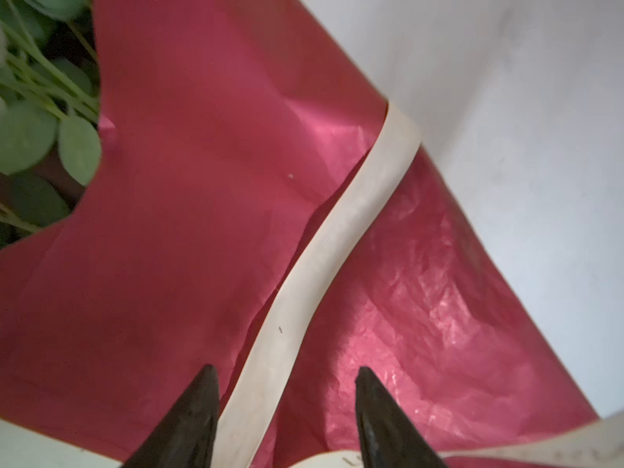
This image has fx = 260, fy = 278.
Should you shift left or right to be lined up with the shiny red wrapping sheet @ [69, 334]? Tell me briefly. Easy: left.
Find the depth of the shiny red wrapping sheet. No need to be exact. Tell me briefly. Roughly 5 inches from the viewpoint.
